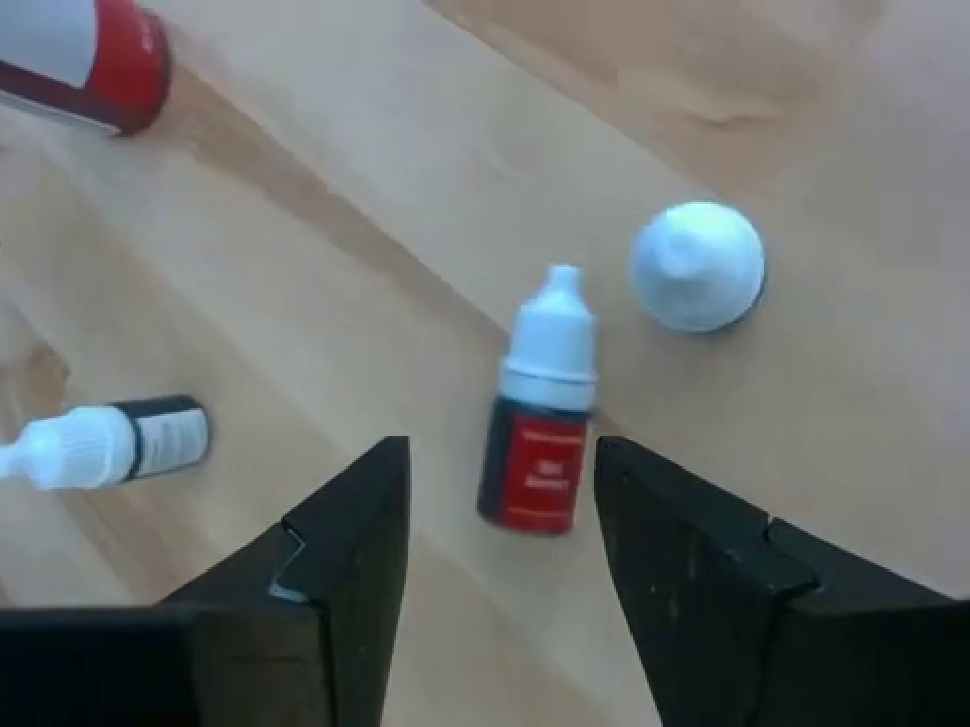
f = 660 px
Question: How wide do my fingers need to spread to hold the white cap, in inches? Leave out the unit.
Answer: 0.8

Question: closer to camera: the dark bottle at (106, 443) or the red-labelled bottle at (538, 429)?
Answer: red-labelled bottle

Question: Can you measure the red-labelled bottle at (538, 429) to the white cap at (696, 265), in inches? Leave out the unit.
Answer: 1.5

